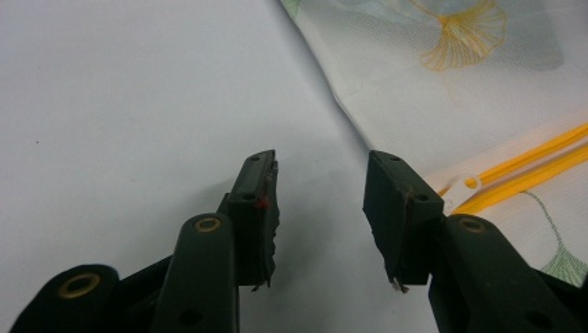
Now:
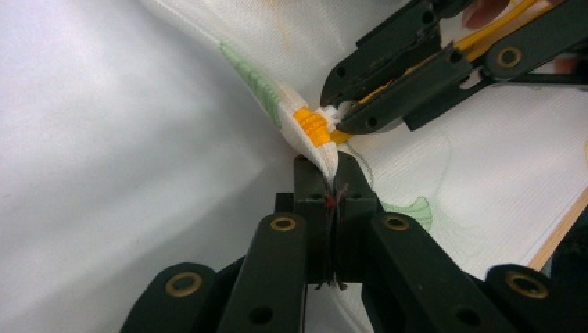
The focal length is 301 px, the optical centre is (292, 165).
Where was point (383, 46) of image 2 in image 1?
moved
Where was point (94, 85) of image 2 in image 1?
[306, 118]
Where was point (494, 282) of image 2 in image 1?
on the gripper
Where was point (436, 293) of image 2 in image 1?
on the gripper
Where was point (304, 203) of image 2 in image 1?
on the gripper
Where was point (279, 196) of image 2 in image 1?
on the gripper
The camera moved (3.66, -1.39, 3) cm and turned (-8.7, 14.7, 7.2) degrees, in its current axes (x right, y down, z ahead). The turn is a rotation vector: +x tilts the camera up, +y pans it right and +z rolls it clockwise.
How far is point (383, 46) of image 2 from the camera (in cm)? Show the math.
In image 1: it moved, so can't triangulate
Estimated depth ≈ 8.6 cm
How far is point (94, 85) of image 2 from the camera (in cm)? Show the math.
In image 1: (306, 118)
Lens distortion: small
Corrected for the turn = (306, 118) rotated by (8.7, -14.7, -7.2) degrees = (217, 71)
Shift in x = 217 - 94 = 123 px
Pixels from centre = 217 - 292 = -75 px
Depth = (focal length × move right - pixels from centre × move ahead) / shift = (301 × 3.66 - (-75) × 3) / 123 = (1101.66 - (-225)) / 123 = 1326.66 / 123 = 10.8 cm
